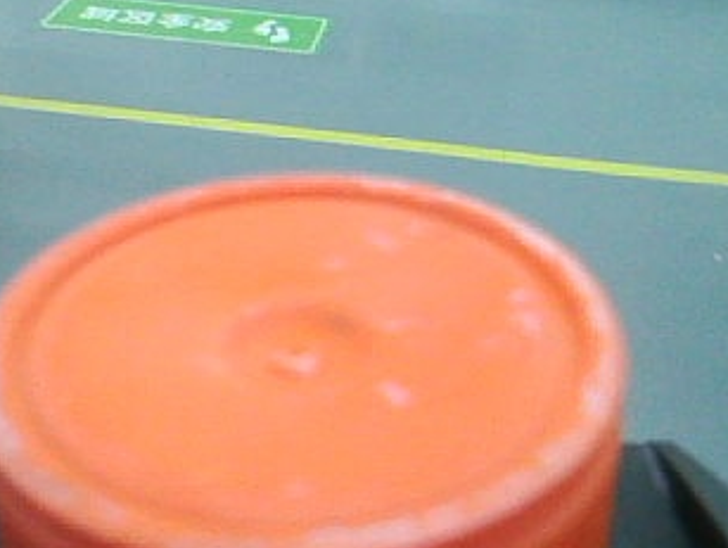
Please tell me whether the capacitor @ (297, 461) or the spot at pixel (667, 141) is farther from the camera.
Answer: the spot at pixel (667, 141)
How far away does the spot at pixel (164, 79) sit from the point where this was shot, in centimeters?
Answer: 285.4cm
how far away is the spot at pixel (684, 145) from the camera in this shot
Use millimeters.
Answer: 2664mm
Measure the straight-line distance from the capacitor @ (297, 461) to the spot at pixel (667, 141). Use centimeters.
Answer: 271.9cm
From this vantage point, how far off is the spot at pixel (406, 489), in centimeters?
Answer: 7.1cm
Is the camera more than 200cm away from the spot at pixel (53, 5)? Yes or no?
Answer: yes
